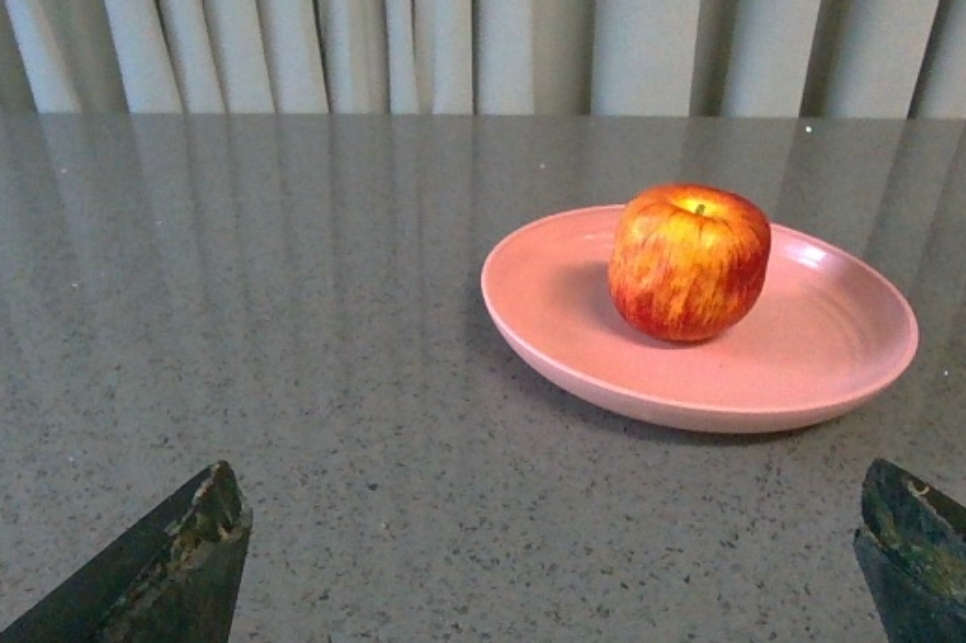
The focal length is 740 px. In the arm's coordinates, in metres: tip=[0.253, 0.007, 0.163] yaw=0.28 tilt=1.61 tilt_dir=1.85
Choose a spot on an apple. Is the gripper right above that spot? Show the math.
Apple: pixel (688, 262)
Where the gripper would land: below the image
Gap right in the image ≈ 0.084 m
Gap up in the image ≈ 0.201 m
Image right, in the arm's axes = (cos(yaw), sin(yaw)) = (cos(0.28), sin(0.28)) = (0.961, 0.276)
Image up, in the arm's axes = (-sin(yaw), cos(yaw)) = (-0.276, 0.961)
Move = gap right × image right + gap up × image up = 0.084 × (0.961, 0.276) + 0.201 × (-0.276, 0.961) = (0.025, 0.216) m
Target = tip + move = (0.253, 0.007) + (0.025, 0.216) = (0.278, 0.223) m
Distance to move = √(0.025² + 0.216²) = 0.217 m
Lined up (within 0.02 m)? 0.217 ≥ 0.02, so no
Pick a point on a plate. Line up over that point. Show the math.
Plate: pixel (825, 341)
Where the gripper would land: below the image
Gap right in the image ≈ 0.161 m
Gap up in the image ≈ 0.218 m
Image right, in the arm's axes = (cos(yaw), sin(yaw)) = (cos(0.28), sin(0.28)) = (0.961, 0.276)
Image up, in the arm's axes = (-sin(yaw), cos(yaw)) = (-0.276, 0.961)
Move = gap right × image right + gap up × image up = 0.161 × (0.961, 0.276) + 0.218 × (-0.276, 0.961) = (0.095, 0.254) m
Target = tip + move = (0.253, 0.007) + (0.095, 0.254) = (0.348, 0.261) m
Distance to move = √(0.095² + 0.254²) = 0.271 m
Lined up already (within 0.02 m)? 0.271 ≥ 0.02, so no
